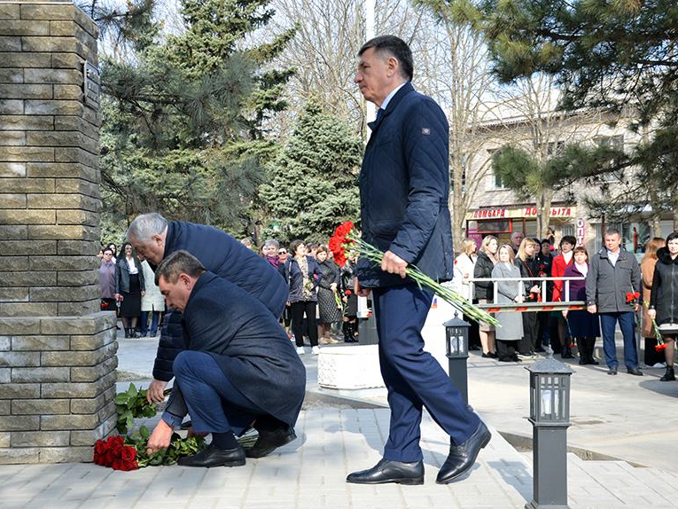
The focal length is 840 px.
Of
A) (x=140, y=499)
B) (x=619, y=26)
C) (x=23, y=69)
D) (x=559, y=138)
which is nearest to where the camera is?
(x=140, y=499)

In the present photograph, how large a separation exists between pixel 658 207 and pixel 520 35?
3.98 meters

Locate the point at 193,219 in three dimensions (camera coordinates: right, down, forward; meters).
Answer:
(-2.22, -0.53, 12.75)

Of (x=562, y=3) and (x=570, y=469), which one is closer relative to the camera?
(x=570, y=469)

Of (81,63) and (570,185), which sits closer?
(81,63)

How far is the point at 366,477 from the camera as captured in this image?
4629 mm

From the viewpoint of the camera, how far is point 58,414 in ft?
16.8

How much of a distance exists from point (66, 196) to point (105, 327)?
90 centimetres

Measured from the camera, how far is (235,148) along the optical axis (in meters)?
27.7

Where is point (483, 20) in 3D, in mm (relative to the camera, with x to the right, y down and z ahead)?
(2161, -3493, 12496)

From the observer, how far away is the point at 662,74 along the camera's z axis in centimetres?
1311

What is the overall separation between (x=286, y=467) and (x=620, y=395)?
227 inches

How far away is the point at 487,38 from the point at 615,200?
3.63 m

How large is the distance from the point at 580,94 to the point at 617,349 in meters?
4.28

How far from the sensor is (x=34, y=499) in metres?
4.36

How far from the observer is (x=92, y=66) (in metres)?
5.48

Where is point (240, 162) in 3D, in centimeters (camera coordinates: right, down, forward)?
(-158, -148, 1343)

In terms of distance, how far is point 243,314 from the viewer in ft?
16.6

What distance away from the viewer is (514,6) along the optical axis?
40.4 feet

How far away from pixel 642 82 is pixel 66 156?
35.0ft

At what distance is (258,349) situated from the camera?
16.5 feet

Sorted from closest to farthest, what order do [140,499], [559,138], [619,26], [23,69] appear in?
1. [140,499]
2. [23,69]
3. [619,26]
4. [559,138]

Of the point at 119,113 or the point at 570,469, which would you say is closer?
the point at 570,469
